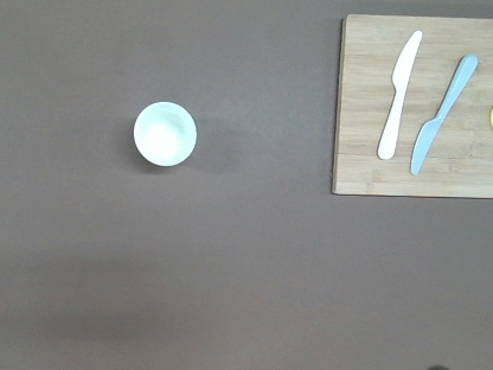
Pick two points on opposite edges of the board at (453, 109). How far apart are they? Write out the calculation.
True span ≈ 24.1 cm
Opposite edges: (451, 196), (457, 18)
Span in the image = sqrt((457 - 451)^2 + (196 - 18)^2) = 178 px
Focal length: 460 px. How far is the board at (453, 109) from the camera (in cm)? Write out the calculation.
Depth = focal length * true span / span in the image = 460 * 24.1 / 178 = 62.3 cm
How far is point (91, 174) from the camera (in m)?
0.645
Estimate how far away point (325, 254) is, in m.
0.671
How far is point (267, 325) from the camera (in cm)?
68.5
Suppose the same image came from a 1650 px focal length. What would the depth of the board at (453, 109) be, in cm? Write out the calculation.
Depth = focal length * true span / span in the image = 1650 * 24.1 / 178 = 223.4 cm
